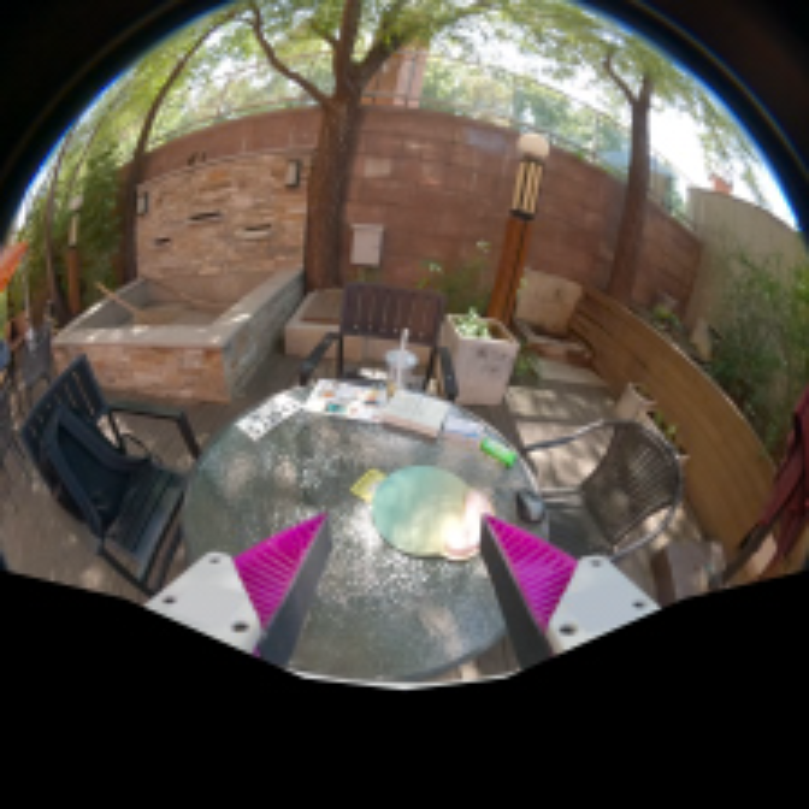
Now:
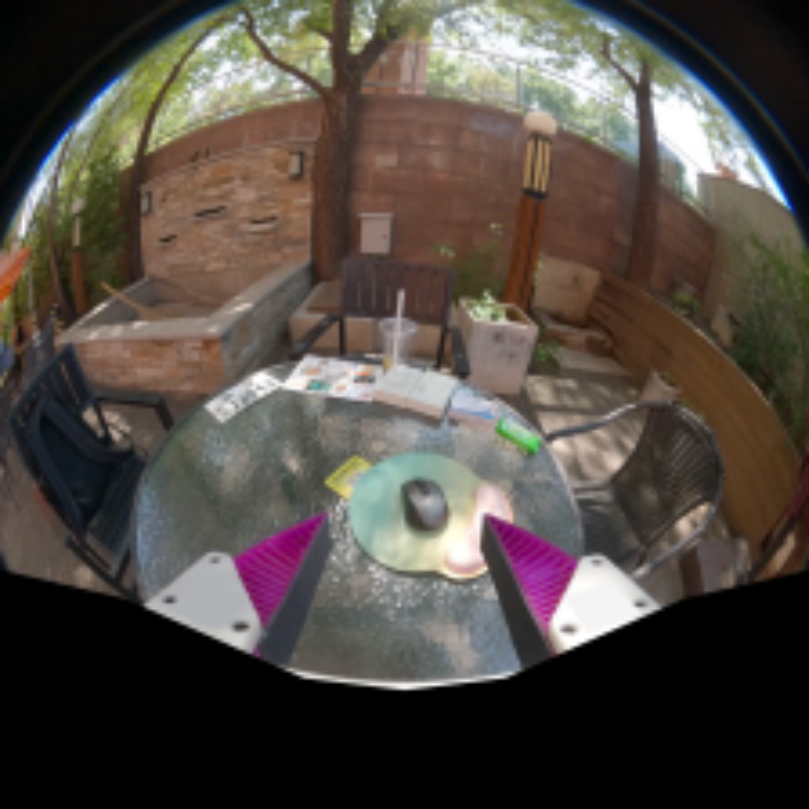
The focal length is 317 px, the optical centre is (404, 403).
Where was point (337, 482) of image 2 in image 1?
[360, 489]
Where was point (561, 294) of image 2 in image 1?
[543, 307]
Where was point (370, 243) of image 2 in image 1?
[361, 254]
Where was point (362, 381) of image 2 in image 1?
[371, 403]
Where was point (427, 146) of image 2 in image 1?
[421, 159]
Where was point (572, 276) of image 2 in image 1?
[554, 289]
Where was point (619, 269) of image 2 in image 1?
[601, 282]
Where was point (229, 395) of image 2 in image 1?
[256, 415]
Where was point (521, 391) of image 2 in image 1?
[502, 402]
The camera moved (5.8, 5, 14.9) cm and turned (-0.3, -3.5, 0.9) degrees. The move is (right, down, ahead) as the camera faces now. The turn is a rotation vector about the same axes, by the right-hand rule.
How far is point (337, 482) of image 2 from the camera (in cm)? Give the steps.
Same point in image 1: (360, 489)
Lens distortion: small
Without the rotation = (360, 489) rotated by (0.3, 3.5, -0.9) degrees = (381, 487)
Parallax in x = 381 - 337 = 44 px
Pixels from centre = 381 - 404 = -23 px
Depth = (focal length × move right - pixels from centre × move ahead) / parallax = (317 × 5.8 - (-23) × 14.9) / 44 = (1838.6 - (-342.7)) / 44 = 2181.3 / 44 = 49.6 cm
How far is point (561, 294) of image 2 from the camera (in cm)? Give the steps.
Same point in image 1: (543, 307)
Lens distortion: too large to triangulate
Depth by eye ≈ 317.6 cm
